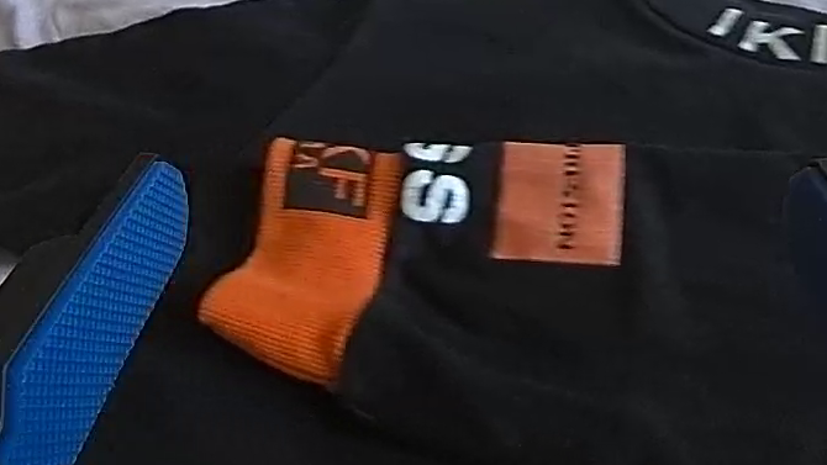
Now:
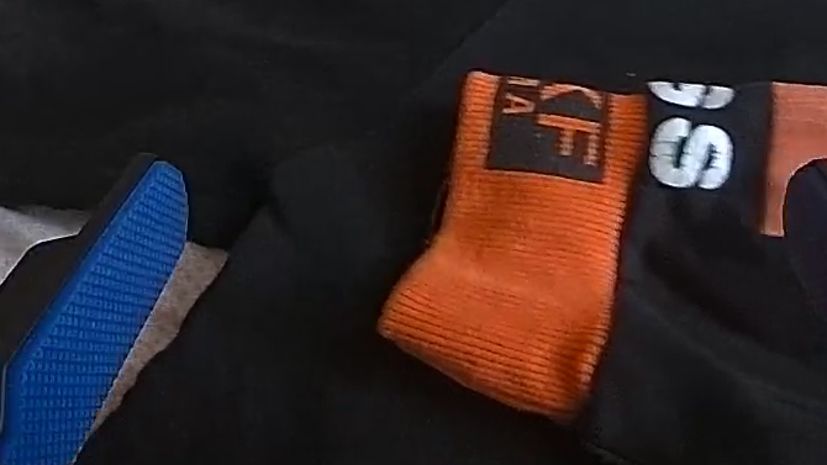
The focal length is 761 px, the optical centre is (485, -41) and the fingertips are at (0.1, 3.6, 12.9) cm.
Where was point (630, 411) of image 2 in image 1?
[372, 380]
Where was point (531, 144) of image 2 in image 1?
[314, 190]
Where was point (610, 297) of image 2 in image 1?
[367, 300]
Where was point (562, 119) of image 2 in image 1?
[337, 171]
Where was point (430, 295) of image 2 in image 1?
[235, 296]
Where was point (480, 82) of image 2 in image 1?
[281, 145]
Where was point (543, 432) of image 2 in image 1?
[313, 393]
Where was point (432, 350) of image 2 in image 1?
[235, 333]
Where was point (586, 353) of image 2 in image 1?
[338, 336]
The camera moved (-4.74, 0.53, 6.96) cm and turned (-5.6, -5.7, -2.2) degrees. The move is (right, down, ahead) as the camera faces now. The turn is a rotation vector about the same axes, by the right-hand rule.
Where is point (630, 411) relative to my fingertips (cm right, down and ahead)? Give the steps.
Same point in image 1: (372, 380)
Lens distortion: too large to triangulate
Estimated depth ~ 13.6 cm
Right of the camera ~ 3.0 cm
Down from the camera ~ 9.4 cm
From the fingertips = (right, down, depth) - fingertips = (3.0, 9.4, 13.6) - (0.1, 3.6, 12.9) = (2.9, 5.8, 0.7) cm
Between the fingers? no
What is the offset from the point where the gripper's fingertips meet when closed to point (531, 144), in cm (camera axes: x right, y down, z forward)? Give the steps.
Same point in image 1: (314, 190)
Lens distortion: too large to triangulate
Estimated depth ~ 18.9 cm
Right of the camera = (x - centre x) * depth / focal length = (531 - 485) * 18.9 / 761 = 1.1 cm
Down from the camera = (y - centre y) * depth / focal length = (144 - (-41)) * 18.9 / 761 = 4.6 cm
From the fingertips = (right, down, depth) - fingertips = (1.1, 4.6, 18.9) - (0.1, 3.6, 12.9) = (1.0, 1.0, 6.0) cm
Between the fingers? no
